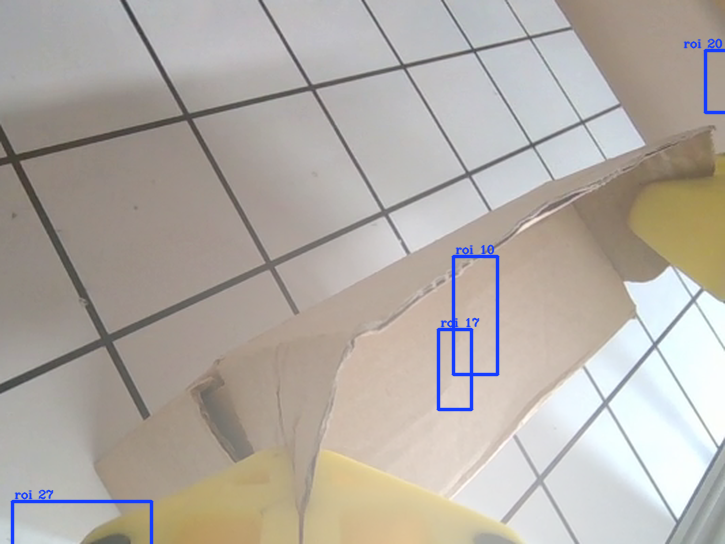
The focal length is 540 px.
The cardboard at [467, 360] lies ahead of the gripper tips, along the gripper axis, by 6 centimeters.
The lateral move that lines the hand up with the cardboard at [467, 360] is 5 centimeters right.
